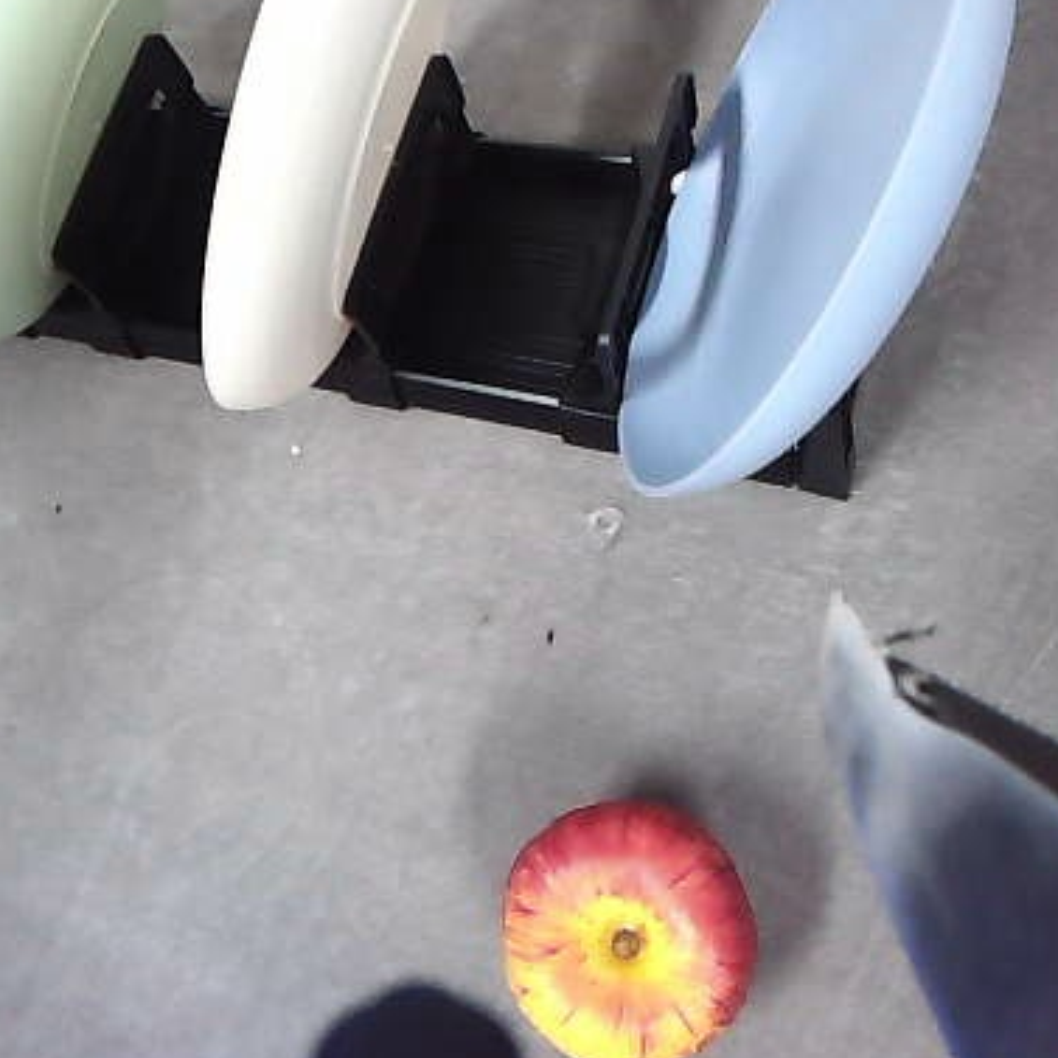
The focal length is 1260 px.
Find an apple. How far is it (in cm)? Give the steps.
Pixel: (630, 927)
Edge pixels: (503, 935), (756, 935)
Span in pixels = 756 - 503 = 253 px
Real span ≈ 6.7 cm
Depth = focal length * real span / span in pixels = 1260 * 6.7 / 253 = 33.4 cm
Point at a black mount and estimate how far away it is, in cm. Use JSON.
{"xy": [503, 268], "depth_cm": 49.0}
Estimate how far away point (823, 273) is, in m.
0.35
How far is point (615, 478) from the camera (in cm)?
45.3
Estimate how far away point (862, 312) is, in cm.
28.5
